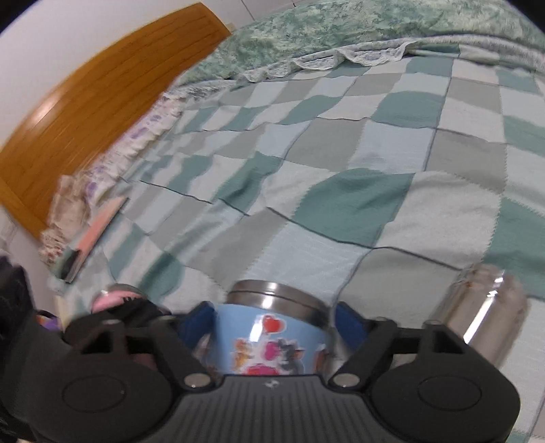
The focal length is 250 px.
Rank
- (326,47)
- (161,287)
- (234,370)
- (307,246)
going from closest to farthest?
(234,370) < (307,246) < (161,287) < (326,47)

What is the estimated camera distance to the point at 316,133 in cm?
34.2

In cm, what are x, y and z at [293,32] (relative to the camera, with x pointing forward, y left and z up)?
(62.6, -5.9, 70.8)

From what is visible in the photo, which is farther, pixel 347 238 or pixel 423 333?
pixel 347 238

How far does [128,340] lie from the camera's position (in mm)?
75

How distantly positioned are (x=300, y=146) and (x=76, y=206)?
886mm

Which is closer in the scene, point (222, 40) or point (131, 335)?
point (131, 335)

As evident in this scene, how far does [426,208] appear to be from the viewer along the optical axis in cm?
19.8

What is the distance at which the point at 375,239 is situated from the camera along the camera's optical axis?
0.210 metres

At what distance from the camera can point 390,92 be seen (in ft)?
1.088

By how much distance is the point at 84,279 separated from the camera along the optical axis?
1.427ft

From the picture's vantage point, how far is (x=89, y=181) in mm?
710

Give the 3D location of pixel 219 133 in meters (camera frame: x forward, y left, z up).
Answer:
(0.528, 0.128, 0.252)

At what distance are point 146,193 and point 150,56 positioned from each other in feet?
3.790

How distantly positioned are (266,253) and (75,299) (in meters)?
0.450

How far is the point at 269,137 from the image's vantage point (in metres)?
0.393

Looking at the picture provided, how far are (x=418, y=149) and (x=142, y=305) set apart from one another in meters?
0.315

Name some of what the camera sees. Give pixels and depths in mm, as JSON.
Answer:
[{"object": "steel container", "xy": [484, 313], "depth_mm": 96}, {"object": "wooden headboard", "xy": [101, 92], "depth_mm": 897}, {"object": "flat pink book", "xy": [98, 228], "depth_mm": 575}, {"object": "checked bedspread", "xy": [340, 170], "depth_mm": 277}]
